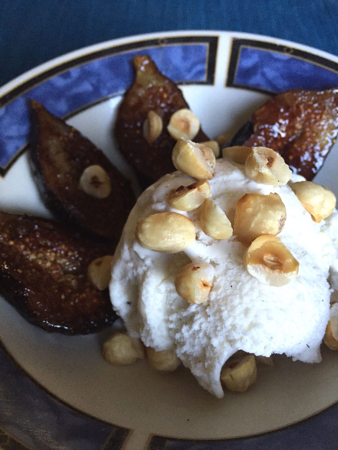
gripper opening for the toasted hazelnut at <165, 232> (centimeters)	1.0
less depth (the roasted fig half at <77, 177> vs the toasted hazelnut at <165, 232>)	toasted hazelnut
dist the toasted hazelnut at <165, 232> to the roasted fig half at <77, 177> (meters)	0.055
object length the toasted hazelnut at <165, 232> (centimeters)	1.5
